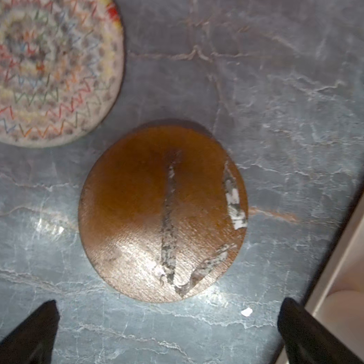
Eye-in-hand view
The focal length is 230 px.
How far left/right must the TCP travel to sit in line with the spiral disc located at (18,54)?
Left 8.3 centimetres.
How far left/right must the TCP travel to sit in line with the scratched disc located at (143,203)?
Left 1.5 centimetres.
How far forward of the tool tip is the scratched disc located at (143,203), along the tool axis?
6.3 centimetres.
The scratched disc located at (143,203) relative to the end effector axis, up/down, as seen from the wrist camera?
Up 0.8 centimetres.
